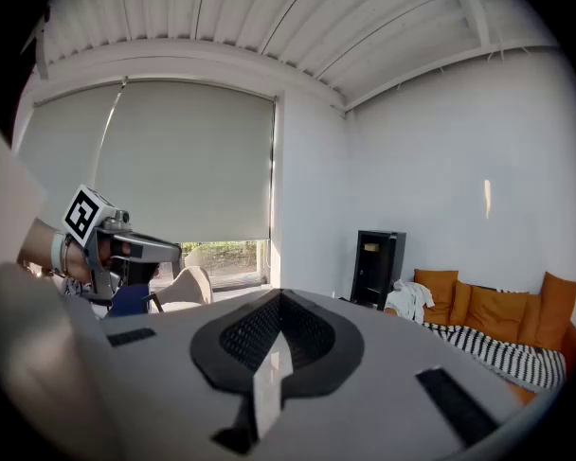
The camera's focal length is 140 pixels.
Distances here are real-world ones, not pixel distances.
The straight-line distance between point <217, 178> and point <188, 132> is 21.8 inches.
Out of point <164, 189> and point <342, 133>, the one further from the camera is point <342, 133>.
The camera sees point <159, 283> at a depth of 44.7 inches.
